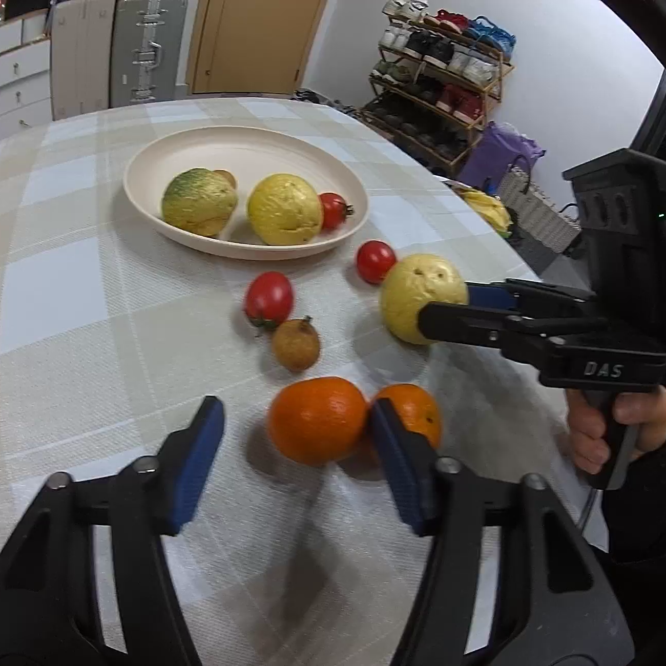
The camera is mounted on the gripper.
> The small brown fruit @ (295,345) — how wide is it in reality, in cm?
About 2.4 centimeters.
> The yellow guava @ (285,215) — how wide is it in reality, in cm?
About 4.7 centimeters.
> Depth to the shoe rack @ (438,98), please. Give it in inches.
About 43.5 inches.
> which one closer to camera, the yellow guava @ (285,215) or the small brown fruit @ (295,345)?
The small brown fruit.
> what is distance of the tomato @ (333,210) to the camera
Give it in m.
About 0.222 meters.
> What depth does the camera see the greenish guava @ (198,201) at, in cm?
About 16.5 centimeters.
